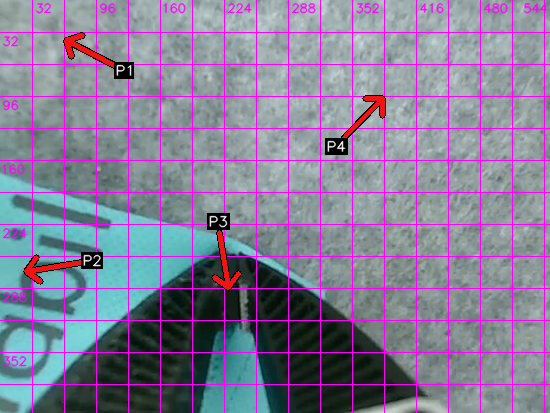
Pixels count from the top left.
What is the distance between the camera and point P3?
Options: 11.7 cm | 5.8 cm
11.7 cm
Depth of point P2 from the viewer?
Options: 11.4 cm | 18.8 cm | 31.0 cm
11.4 cm
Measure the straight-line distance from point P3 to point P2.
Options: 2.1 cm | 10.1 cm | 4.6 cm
4.6 cm
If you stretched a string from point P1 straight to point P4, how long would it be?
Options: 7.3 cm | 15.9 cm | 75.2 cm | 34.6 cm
7.3 cm
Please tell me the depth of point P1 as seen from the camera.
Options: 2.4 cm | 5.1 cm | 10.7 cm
10.7 cm
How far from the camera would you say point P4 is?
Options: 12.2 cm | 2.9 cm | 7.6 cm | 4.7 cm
12.2 cm
